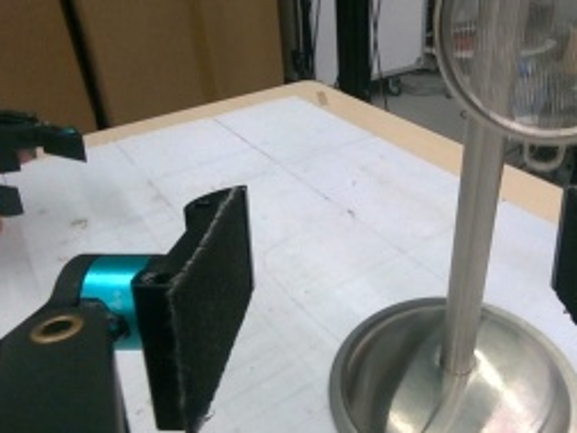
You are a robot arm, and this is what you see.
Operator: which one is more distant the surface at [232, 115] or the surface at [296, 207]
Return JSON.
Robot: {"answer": "surface at [232, 115]"}
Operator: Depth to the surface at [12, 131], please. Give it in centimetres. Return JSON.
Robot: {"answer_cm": 44.5}
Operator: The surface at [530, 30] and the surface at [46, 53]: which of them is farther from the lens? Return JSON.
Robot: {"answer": "surface at [46, 53]"}
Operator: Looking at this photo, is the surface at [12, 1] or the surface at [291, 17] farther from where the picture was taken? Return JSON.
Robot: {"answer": "surface at [291, 17]"}
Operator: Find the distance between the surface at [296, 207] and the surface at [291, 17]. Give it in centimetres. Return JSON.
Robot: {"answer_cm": 193.8}
